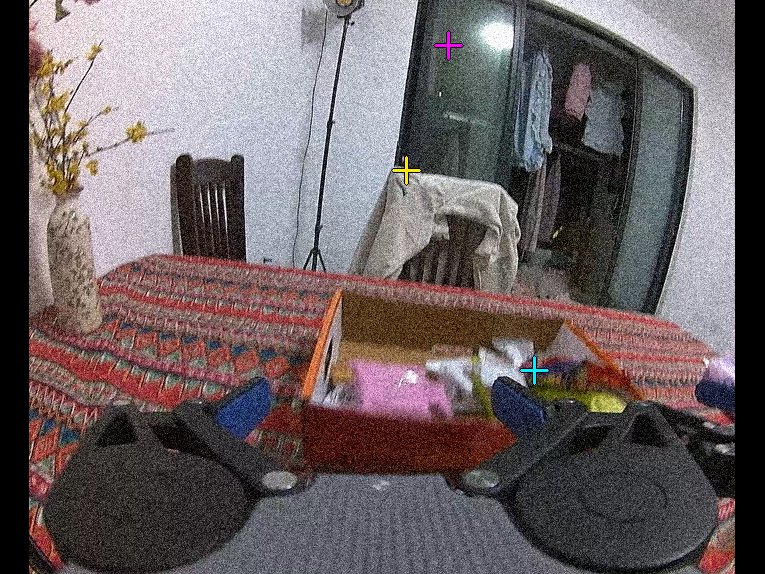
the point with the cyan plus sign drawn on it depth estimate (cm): 34.5
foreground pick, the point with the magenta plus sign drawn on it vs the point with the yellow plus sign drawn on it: point with the yellow plus sign drawn on it
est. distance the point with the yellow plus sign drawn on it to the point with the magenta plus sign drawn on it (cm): 122.3
